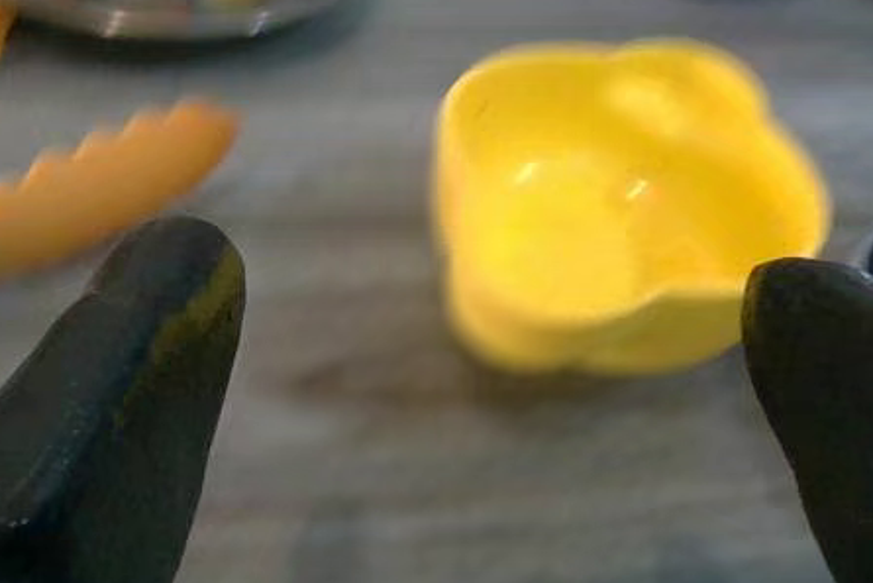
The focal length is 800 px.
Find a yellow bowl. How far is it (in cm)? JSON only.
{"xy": [618, 185], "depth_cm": 26.8}
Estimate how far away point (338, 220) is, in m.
0.27
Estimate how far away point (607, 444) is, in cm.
22.3
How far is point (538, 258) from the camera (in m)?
0.25
